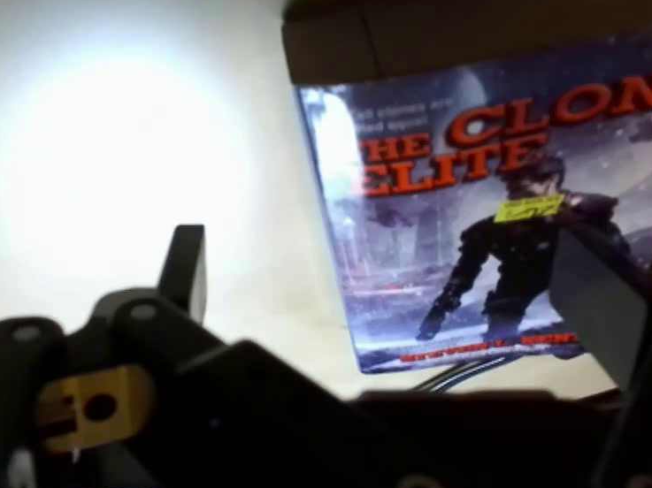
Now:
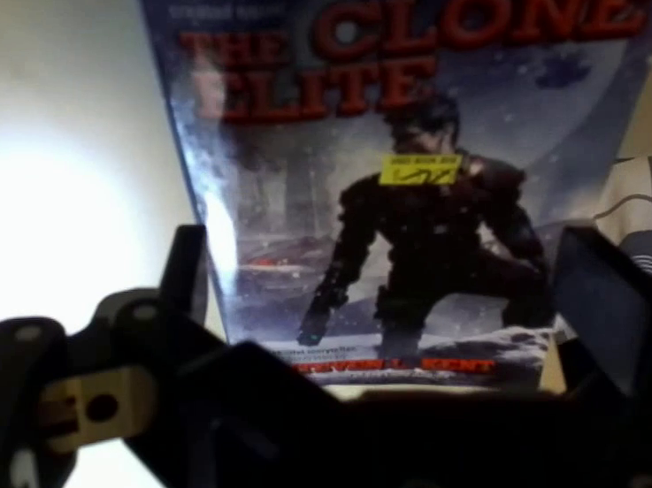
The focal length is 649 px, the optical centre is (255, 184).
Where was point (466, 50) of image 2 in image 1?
moved
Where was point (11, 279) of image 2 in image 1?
[140, 127]
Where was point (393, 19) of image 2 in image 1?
moved
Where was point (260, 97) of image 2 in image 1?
moved
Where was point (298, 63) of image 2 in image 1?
moved
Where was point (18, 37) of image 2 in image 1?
out of view
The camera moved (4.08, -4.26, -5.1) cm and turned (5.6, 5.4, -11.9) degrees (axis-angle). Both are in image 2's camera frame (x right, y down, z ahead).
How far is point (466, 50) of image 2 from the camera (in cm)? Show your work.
In image 1: it moved, so can't triangulate
Estimated depth: about 13.3 cm
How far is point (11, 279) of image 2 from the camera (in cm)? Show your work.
In image 1: (140, 127)
Lens distortion: small
Without the rotation = (140, 127) rotated by (-5.6, -5.4, 11.9) degrees = (85, 160)
Shift in y = 160 - 279 = -119 px
Pixels from centre = 160 - 184 = -24 px
Depth = (focal length * move down - pixels from centre * move ahead) / shift = (649 * (-4.26) - (-24) * (-5.1)) / (-119) = (-2764.74 - 122.4) / (-119) = -2887.14 / (-119) = 24.3 cm
